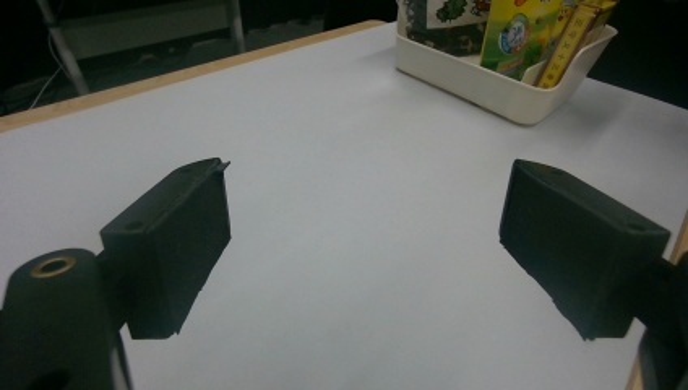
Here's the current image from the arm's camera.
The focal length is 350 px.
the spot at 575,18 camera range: 14.2 in
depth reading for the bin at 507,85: 15.5 in
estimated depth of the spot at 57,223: 10.3 in
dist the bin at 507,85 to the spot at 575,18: 3.4 in
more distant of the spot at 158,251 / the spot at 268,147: The spot at 268,147
